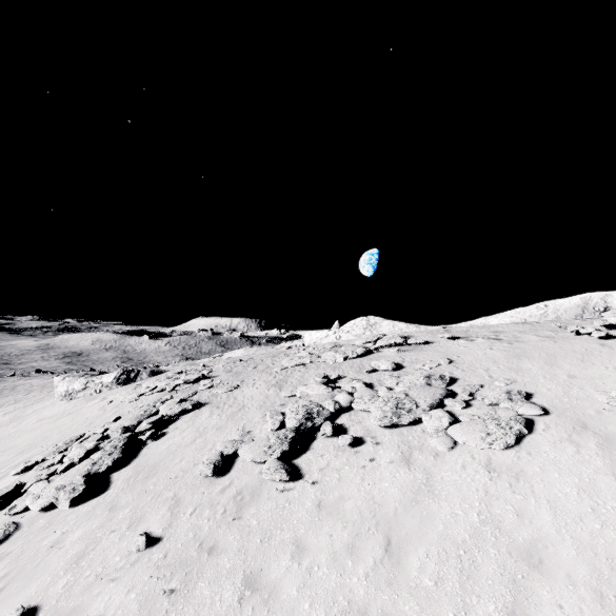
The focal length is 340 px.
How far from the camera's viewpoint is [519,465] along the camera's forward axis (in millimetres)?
8353

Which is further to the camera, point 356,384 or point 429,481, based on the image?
point 356,384

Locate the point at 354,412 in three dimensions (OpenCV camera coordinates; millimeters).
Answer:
(1690, 3876, 12405)

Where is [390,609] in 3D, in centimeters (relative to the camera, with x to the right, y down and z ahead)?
(144, 533, 596)

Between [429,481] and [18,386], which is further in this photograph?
[18,386]

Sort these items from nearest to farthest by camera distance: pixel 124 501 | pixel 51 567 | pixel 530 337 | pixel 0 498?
pixel 51 567, pixel 124 501, pixel 0 498, pixel 530 337

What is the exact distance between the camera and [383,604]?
19.8ft

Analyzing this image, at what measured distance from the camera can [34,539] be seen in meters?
9.40

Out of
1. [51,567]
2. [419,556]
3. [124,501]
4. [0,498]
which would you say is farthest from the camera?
[0,498]

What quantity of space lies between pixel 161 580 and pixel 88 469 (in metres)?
6.45

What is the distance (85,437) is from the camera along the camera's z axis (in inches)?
603

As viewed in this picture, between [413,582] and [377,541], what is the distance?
3.42 ft

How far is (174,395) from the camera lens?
66.0 ft

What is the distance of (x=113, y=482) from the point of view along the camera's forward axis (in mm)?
11186

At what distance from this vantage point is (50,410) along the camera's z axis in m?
29.1

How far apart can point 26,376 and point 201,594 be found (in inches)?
3350

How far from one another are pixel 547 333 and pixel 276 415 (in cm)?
1317

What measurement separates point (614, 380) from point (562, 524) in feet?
20.6

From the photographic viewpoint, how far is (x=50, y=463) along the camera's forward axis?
46.1 feet

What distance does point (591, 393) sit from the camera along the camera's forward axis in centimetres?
1030

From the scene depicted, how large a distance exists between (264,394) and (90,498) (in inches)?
296

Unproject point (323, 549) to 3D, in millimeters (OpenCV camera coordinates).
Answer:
(335, 5250, 7294)

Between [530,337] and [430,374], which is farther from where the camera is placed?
[530,337]
